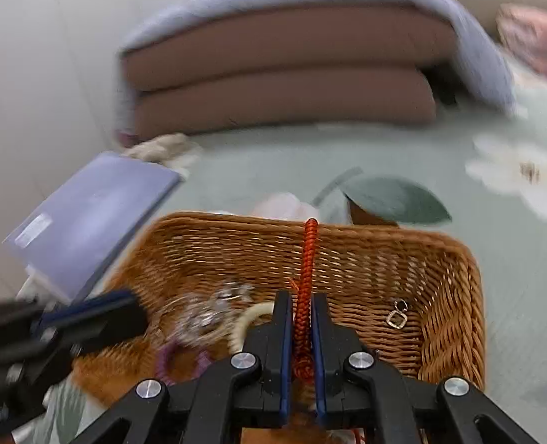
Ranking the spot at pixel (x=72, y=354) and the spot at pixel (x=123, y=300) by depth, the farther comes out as the spot at pixel (x=123, y=300).
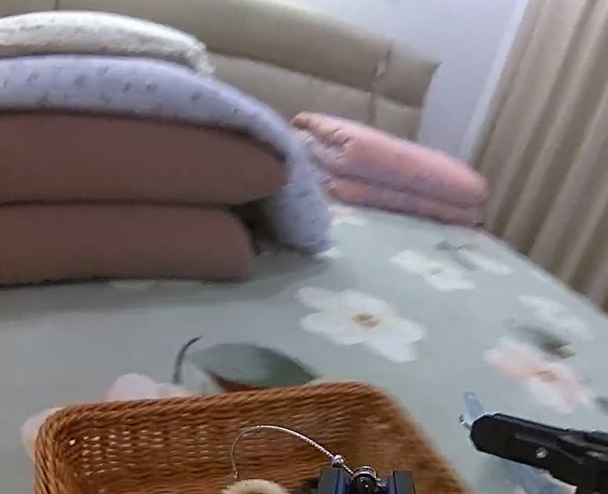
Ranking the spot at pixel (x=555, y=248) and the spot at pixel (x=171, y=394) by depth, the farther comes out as the spot at pixel (x=555, y=248).
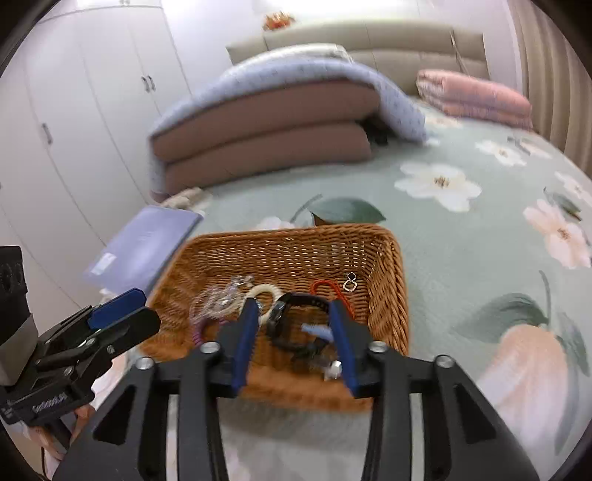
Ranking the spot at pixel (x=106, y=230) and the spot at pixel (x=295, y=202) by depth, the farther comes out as the spot at pixel (x=106, y=230).
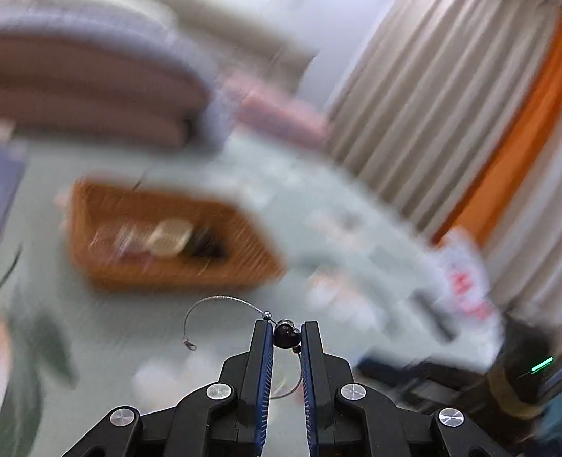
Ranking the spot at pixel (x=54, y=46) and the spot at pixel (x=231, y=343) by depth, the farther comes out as the spot at pixel (x=54, y=46).
